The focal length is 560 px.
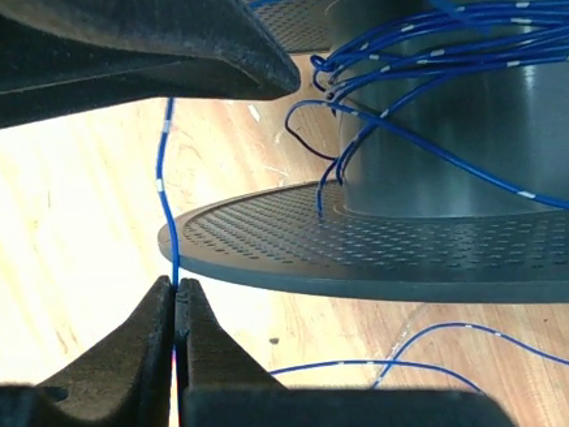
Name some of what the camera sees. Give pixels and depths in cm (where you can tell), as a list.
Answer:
- cable [167,208]
- hub windings [487,39]: 13.6 cm

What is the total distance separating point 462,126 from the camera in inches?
5.60

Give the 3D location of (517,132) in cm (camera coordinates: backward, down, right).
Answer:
(-14.0, -1.9, 5.4)

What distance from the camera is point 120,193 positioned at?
294 millimetres

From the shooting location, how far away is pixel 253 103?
28.2cm

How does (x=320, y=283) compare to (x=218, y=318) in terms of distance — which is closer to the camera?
(x=320, y=283)

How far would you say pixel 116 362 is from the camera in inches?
3.33

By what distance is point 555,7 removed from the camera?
134 millimetres

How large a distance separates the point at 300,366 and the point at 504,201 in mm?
187

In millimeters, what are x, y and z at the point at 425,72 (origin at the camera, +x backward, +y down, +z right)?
(-142, -34, 33)

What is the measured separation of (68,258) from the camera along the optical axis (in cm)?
30.2

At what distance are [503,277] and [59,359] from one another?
11.12 inches

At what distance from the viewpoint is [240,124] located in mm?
284

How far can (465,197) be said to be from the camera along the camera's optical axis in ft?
0.473

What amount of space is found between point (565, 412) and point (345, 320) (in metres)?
0.114

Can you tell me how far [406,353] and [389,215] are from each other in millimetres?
162

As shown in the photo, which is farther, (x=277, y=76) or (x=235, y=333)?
(x=235, y=333)

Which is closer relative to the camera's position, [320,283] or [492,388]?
[320,283]
